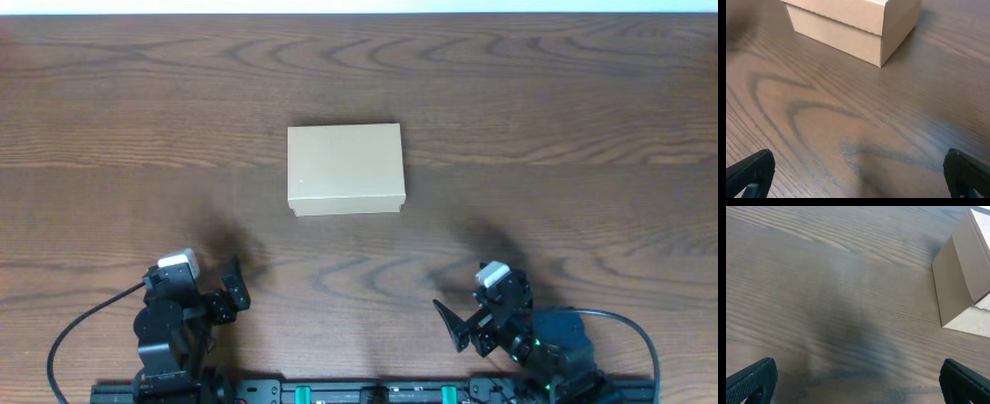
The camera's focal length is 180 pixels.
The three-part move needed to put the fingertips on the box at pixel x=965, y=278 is 130 mm right, 8 mm up and 135 mm forward.
